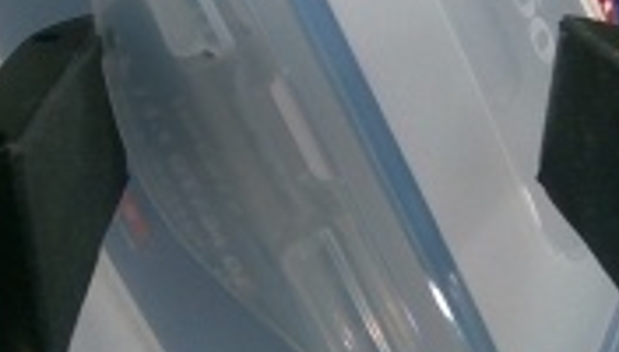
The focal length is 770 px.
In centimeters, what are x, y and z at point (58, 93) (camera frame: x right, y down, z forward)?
(-2.5, -0.8, 7.5)

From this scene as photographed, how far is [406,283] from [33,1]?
0.068 metres

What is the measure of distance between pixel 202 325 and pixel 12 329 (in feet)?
0.202

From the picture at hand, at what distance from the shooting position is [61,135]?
0.075 metres

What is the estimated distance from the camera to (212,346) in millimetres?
133

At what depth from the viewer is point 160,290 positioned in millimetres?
132

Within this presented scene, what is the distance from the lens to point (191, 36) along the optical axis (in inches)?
3.17

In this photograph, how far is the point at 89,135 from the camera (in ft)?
0.271

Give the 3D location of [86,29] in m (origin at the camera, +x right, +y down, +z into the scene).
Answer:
(-0.026, -0.017, 0.087)

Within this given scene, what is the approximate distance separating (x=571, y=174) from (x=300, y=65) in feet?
0.142

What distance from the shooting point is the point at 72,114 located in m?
0.078

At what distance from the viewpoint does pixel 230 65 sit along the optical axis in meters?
0.086

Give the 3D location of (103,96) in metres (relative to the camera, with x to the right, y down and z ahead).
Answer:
(-0.024, -0.009, 0.087)

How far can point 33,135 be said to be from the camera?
0.068m

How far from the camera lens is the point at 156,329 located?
0.457ft
